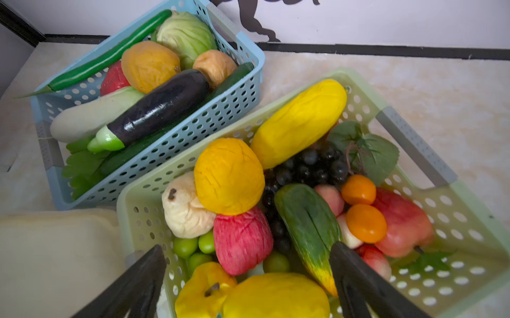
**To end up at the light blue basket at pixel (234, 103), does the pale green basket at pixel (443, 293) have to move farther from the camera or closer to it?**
farther

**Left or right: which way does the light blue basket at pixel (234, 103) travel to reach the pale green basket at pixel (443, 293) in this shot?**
right

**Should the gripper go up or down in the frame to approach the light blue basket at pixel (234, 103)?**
up

